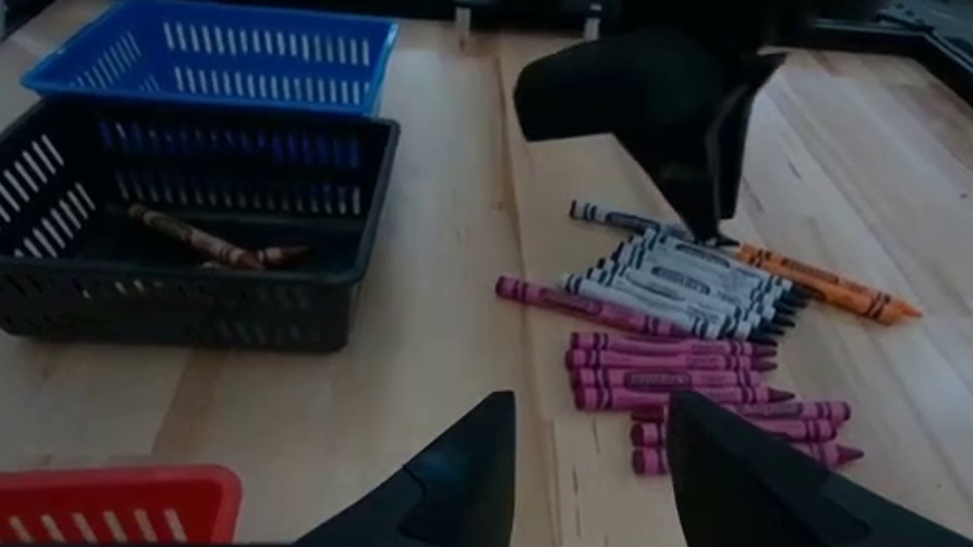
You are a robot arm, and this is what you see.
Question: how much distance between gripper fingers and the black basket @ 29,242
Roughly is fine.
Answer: 26cm

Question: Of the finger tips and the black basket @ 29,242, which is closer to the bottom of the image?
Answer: the finger tips

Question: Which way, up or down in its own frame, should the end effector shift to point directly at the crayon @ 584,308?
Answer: down

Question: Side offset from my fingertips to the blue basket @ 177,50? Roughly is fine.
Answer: left: 22cm

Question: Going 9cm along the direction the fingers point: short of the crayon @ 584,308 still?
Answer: yes

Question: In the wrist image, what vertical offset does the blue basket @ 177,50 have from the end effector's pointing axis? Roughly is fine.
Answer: up: 7cm

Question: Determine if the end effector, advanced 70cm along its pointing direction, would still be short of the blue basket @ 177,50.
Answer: no

